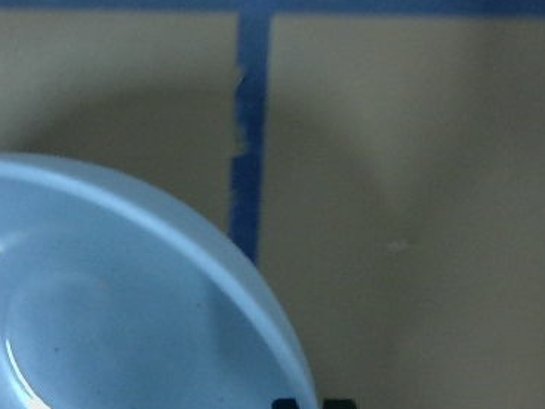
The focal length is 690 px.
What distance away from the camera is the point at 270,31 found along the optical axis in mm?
202

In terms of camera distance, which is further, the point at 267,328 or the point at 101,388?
the point at 101,388

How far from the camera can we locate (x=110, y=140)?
21.0 centimetres

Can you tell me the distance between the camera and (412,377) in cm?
22.4

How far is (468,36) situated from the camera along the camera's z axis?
0.202 metres

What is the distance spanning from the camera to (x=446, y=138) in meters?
0.207

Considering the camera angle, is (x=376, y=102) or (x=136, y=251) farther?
(x=376, y=102)

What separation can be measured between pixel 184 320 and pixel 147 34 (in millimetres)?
84

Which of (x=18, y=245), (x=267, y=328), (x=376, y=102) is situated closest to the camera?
(x=267, y=328)

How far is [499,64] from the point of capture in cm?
20.3

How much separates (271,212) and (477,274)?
0.067m

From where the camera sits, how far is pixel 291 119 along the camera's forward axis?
20.7cm

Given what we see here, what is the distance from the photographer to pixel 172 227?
16.4 cm

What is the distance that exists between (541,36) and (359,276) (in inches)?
3.53

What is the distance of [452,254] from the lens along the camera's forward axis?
215mm

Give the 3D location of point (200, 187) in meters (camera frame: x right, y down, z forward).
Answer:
(-0.022, -0.005, 0.213)

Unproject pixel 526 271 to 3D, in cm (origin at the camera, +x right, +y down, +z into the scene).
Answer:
(7.9, 2.1, 21.6)

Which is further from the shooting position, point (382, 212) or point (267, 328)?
point (382, 212)

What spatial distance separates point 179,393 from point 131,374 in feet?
0.049

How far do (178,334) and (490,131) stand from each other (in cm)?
11.0

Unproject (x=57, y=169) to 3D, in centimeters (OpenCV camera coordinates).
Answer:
(-5.0, -0.8, 15.8)

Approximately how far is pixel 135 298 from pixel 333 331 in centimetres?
6.8

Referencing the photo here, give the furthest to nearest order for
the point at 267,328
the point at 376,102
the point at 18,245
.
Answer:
the point at 376,102
the point at 18,245
the point at 267,328
